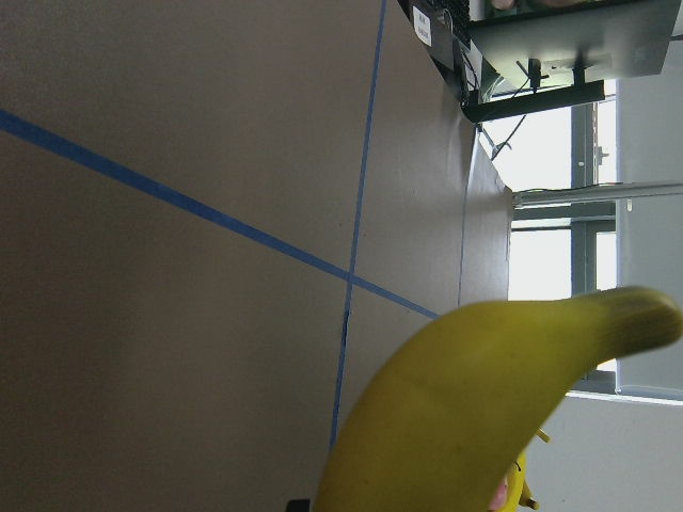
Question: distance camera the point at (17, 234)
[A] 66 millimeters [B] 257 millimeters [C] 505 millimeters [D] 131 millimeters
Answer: [B] 257 millimeters

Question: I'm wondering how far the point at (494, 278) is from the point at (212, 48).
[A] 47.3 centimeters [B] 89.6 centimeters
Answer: [B] 89.6 centimeters

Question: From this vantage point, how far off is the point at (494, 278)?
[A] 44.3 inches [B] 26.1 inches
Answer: [A] 44.3 inches

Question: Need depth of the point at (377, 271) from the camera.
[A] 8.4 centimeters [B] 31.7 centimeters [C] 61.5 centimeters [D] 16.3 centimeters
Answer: [C] 61.5 centimeters

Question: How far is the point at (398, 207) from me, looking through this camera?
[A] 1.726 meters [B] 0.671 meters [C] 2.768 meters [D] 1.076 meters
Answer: [B] 0.671 meters

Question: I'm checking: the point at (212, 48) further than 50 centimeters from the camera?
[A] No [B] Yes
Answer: [A] No

